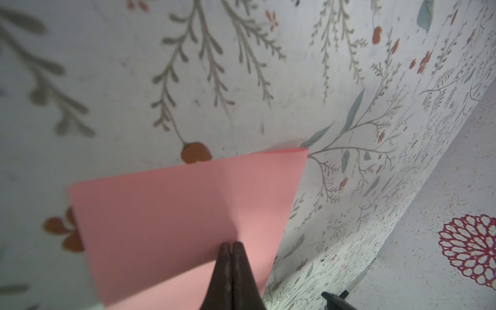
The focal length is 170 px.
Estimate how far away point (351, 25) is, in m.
0.079
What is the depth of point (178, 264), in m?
0.081
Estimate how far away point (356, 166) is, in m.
0.152
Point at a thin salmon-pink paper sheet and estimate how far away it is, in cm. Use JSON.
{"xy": [157, 220], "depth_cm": 6.5}
